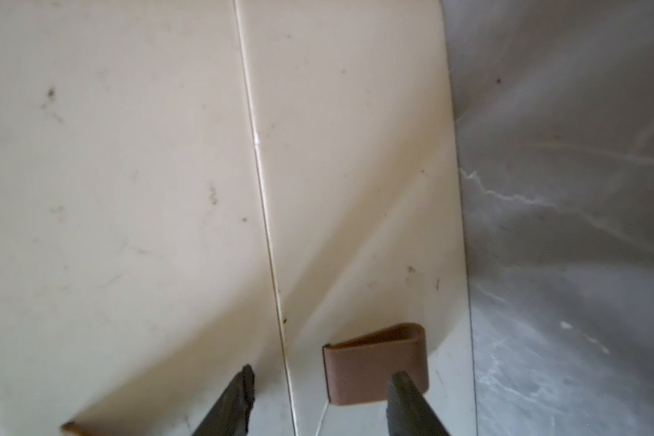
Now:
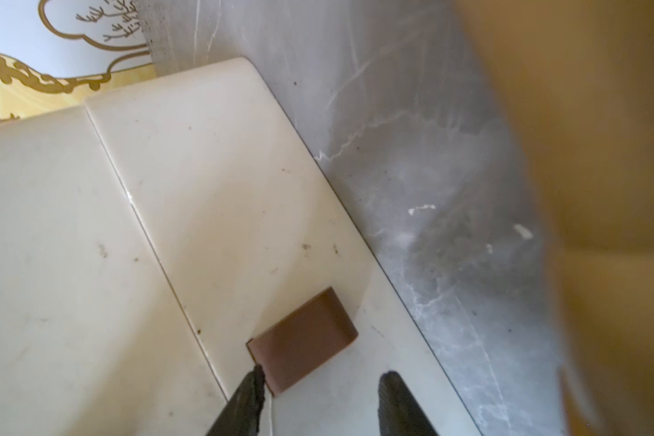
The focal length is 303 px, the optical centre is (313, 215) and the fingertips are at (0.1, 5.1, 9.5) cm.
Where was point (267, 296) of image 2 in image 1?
[356, 308]
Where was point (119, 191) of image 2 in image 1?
[246, 127]
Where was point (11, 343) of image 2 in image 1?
[105, 264]
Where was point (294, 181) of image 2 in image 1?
[428, 190]
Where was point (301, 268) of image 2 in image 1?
[397, 291]
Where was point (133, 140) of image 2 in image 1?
[276, 61]
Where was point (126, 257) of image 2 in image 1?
[236, 213]
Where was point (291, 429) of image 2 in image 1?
[335, 434]
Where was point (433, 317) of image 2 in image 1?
[503, 399]
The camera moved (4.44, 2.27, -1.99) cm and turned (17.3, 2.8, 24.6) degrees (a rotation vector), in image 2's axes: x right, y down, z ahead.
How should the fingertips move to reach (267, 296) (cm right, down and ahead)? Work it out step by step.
In image 1: (356, 308)
Lens distortion: small
With the camera's turn undone = (356, 308) rotated by (-17.3, -2.8, -24.6) degrees = (407, 389)
Shift in x = 407 − 267 = 140 px
Pixels from centre = 407 − 313 = 94 px
Depth = (focal length × move right − pixels from centre × move ahead) / shift = (303 × 4.44 − 94 × (-1.99)) / 140 = (1345.32 − (-187.06)) / 140 = 1532.38 / 140 = 10.9 cm
Right of the camera = (x − centre x) × depth / focal length = (267 − 313) × 10.9 / 303 = -1.7 cm
Down from the camera = (y − centre y) × depth / focal length = (296 − 215) × 10.9 / 303 = 2.9 cm
From the fingertips = (right, down, depth) − fingertips = (-1.7, 2.9, 10.9) − (0.1, 5.1, 9.5) = (-1.8, -2.2, 1.4) cm
Between the fingers? no
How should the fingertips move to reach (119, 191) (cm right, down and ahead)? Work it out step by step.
In image 1: (246, 127)
Lens distortion: small
With the camera's turn undone = (246, 127) rotated by (-17.3, -2.8, -24.6) degrees = (221, 256)
Shift in x = 221 − 119 = 102 px
Pixels from centre = 221 − 313 = -92 px
Depth = (focal length × move right − pixels from centre × move ahead) / shift = (303 × 4.44 − (-92) × (-1.99)) / 102 = (1345.32 − 183.08) / 102 = 1162.24 / 102 = 11.4 cm
Right of the camera = (x − centre x) × depth / focal length = (119 − 313) × 11.4 / 303 = -7.3 cm
Down from the camera = (y − centre y) × depth / focal length = (191 − 215) × 11.4 / 303 = -0.9 cm
From the fingertips = (right, down, depth) − fingertips = (-7.3, -0.9, 11.4) − (0.1, 5.1, 9.5) = (-7.4, -6.0, 1.9) cm
Between the fingers? no
